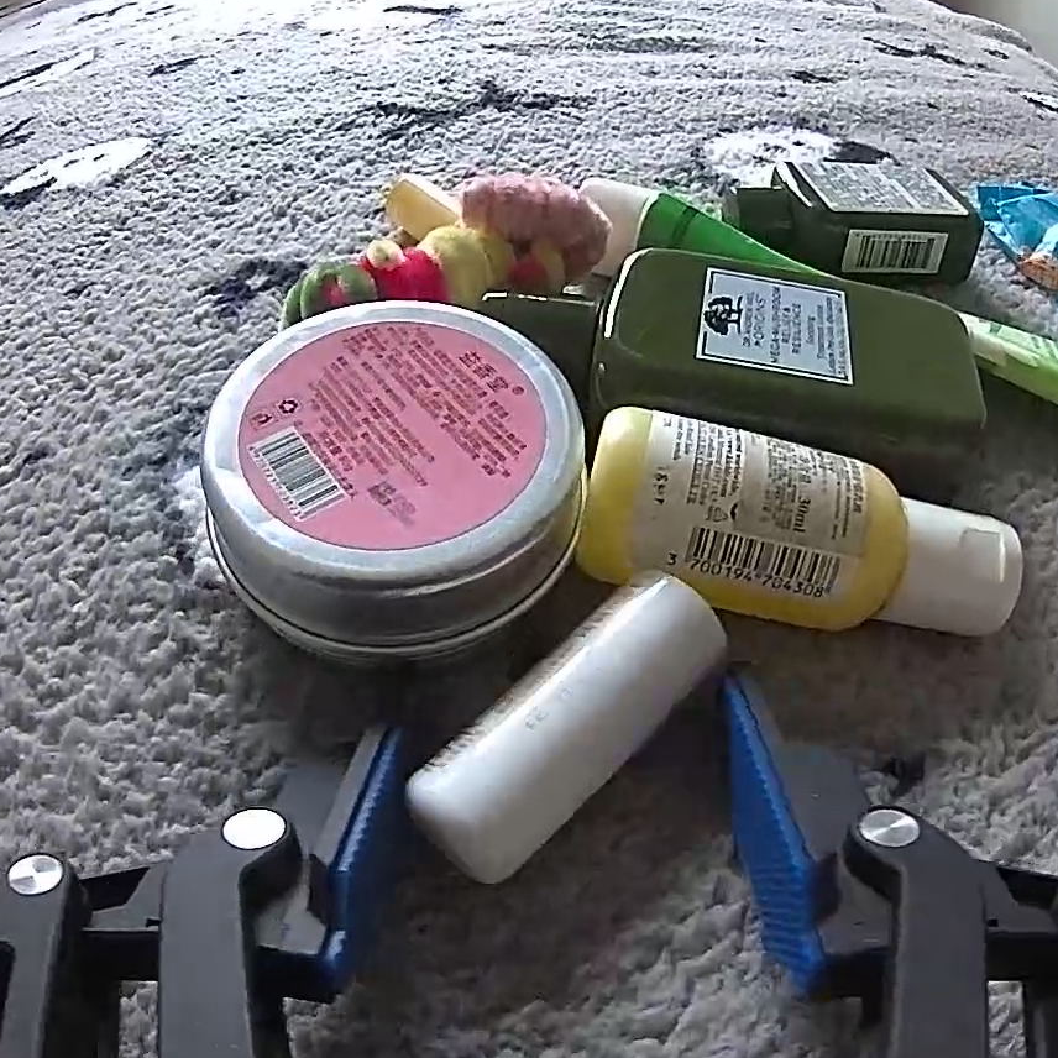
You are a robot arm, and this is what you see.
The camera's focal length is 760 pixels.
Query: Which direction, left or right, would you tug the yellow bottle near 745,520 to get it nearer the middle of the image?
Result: Left.
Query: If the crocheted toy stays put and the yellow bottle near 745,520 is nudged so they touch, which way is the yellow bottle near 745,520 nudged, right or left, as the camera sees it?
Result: Left.
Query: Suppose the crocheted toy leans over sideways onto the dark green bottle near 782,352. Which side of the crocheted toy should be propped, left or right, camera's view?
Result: Right.
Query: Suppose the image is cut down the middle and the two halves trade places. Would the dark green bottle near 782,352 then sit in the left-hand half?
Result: Yes.
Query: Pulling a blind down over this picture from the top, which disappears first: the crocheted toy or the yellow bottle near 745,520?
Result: The crocheted toy.
